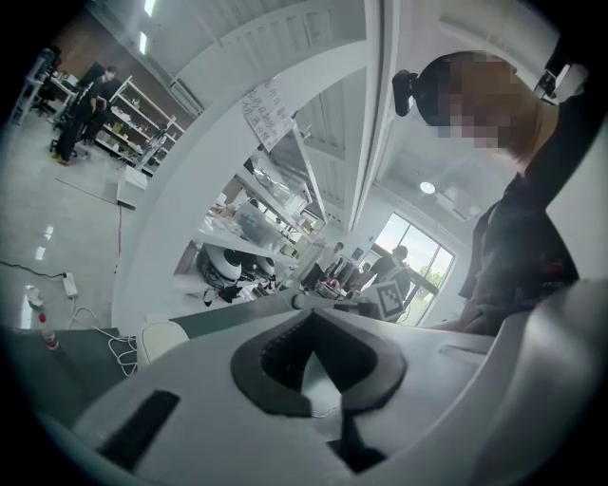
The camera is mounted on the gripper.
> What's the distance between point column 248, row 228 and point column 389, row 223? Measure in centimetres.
494.0 centimetres
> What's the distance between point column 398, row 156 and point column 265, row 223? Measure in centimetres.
418.5 centimetres
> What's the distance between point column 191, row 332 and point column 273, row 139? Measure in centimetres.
132.4 centimetres
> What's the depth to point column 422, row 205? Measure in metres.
3.942 metres
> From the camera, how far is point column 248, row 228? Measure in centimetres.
132.9 centimetres
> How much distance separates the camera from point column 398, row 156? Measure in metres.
3.291 metres
